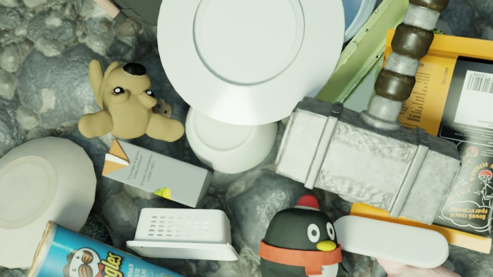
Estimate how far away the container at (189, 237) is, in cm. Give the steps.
Opposite edges: (126, 245), (235, 250)
Physical size ≈ 13.5 cm
Apparent size = √((235 - 126)² + (250 - 245)²) = 109 px
Focal length ≈ 640 px
Distance from the camera = focal length · physical size / apparent size = 640 · 13.5 / 109 = 79.3 cm
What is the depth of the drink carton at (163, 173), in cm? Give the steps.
Opposite edges: (105, 155), (206, 191)
Physical size ≈ 13.4 cm
Apparent size = √((206 - 105)² + (191 - 155)²) = 107 px
Distance from the camera = focal length · physical size / apparent size = 640 · 13.4 / 107 = 80.1 cm
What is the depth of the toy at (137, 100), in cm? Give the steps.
Opposite edges: (78, 125), (184, 126)
Physical size ≈ 13.0 cm
Apparent size = √((184 - 78)² + (126 - 125)²) = 106 px
Distance from the camera = focal length · physical size / apparent size = 640 · 13.0 / 106 = 78.5 cm
